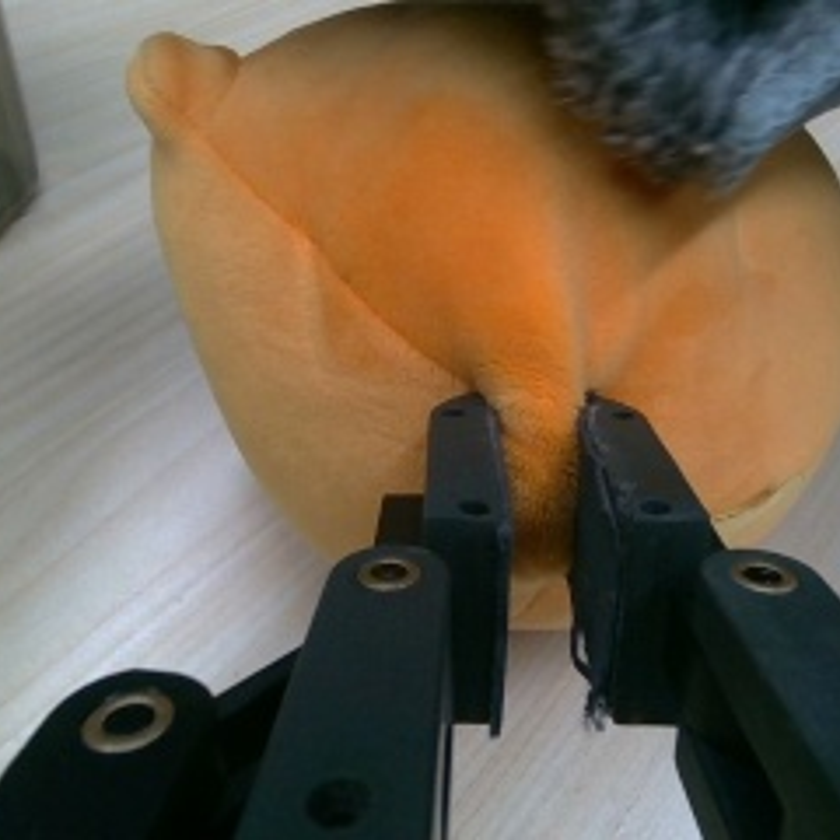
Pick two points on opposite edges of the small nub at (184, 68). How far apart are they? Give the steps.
Physical size: about 1.4 cm
Edges: (134, 101), (216, 48)
Apparent size = sqrt((216 - 134)^2 + (101 - 48)^2) = 98 px
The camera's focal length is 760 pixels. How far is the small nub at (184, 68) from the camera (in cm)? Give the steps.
Depth = focal length * physical size / apparent size = 760 * 1.4 / 98 = 10.9 cm
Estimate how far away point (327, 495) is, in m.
0.12
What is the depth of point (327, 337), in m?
0.11
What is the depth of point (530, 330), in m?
0.10
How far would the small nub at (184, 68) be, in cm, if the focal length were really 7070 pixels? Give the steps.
Depth = focal length * physical size / apparent size = 7070 * 1.4 / 98 = 101.0 cm
